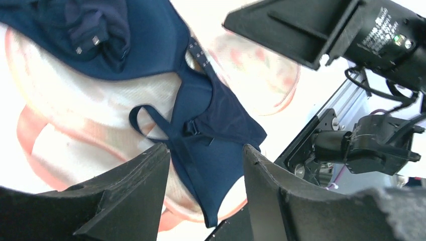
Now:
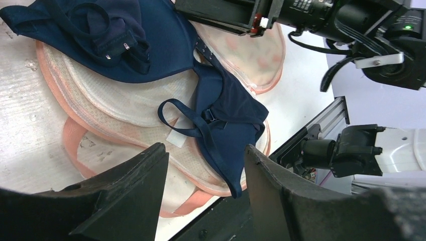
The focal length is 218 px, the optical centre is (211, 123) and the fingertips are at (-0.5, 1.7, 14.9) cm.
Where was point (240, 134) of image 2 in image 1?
[228, 154]
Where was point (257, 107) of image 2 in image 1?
[254, 127]
